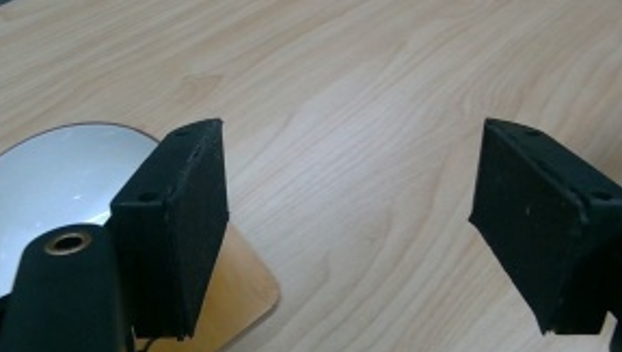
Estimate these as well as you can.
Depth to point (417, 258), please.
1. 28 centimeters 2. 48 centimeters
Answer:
1. 28 centimeters
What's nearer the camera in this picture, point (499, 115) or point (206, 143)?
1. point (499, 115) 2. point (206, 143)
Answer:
2. point (206, 143)
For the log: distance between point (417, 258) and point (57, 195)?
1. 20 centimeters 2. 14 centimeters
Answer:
1. 20 centimeters
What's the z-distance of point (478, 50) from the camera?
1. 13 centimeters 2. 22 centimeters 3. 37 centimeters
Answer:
3. 37 centimeters
